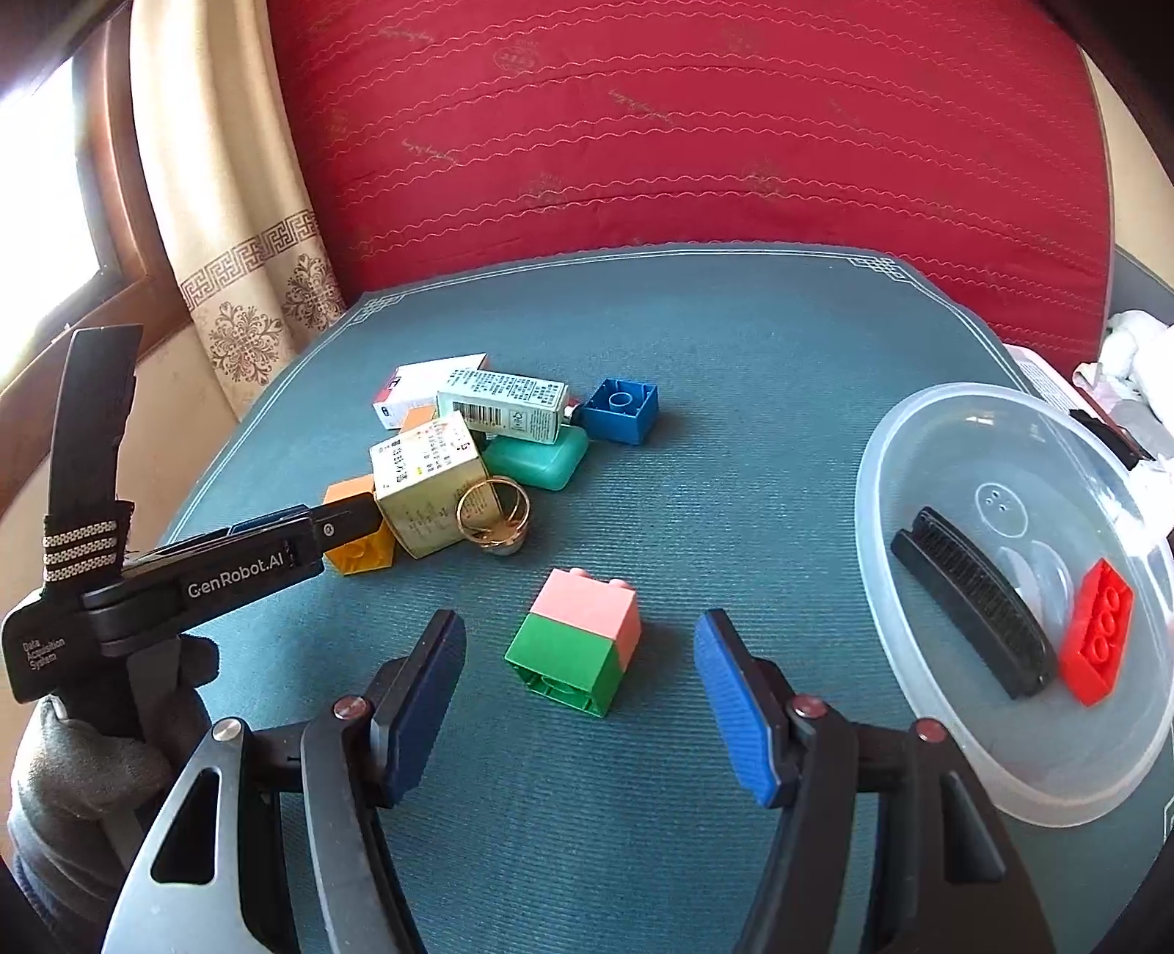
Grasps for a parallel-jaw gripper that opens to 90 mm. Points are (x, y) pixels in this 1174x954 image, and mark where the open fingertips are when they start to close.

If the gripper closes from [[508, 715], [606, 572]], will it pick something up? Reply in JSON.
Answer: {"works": true}

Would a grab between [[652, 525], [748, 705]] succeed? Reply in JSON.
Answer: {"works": false, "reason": "misses"}

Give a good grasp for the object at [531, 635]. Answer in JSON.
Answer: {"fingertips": [[548, 567], [630, 761]]}

